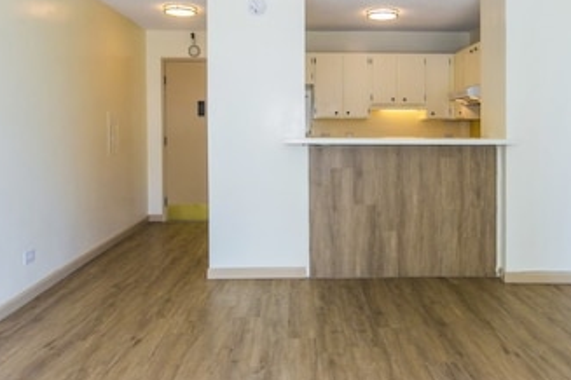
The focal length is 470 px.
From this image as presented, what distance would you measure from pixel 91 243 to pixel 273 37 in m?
2.56

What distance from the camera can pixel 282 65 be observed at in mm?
3727

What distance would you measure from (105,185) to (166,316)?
2062 millimetres

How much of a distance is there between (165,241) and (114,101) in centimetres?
158

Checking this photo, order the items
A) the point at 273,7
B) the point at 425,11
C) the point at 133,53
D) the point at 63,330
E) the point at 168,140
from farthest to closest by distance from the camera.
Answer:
the point at 168,140, the point at 133,53, the point at 425,11, the point at 273,7, the point at 63,330

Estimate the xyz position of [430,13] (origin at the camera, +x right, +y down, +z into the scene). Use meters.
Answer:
(1.54, -1.89, 4.71)

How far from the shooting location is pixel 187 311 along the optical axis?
3.38 meters

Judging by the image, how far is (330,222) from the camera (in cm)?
399

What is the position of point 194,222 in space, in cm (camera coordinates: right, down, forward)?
(-117, 38, 639)

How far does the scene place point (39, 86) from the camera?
349 cm

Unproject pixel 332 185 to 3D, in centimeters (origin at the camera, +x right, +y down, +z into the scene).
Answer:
(40, -6, 395)

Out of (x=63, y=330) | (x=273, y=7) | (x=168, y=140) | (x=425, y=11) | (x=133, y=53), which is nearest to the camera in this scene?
(x=63, y=330)

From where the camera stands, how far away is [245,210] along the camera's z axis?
3.94 m

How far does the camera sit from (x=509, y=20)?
3.51 m

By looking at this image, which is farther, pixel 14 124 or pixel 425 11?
pixel 425 11

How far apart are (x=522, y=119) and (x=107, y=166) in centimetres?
391

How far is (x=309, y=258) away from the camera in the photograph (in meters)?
4.02

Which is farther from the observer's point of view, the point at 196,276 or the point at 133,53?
the point at 133,53

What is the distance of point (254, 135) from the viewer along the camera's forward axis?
12.6ft

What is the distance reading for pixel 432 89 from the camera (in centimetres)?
556

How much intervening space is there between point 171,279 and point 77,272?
0.86m

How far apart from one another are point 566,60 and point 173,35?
4455 millimetres
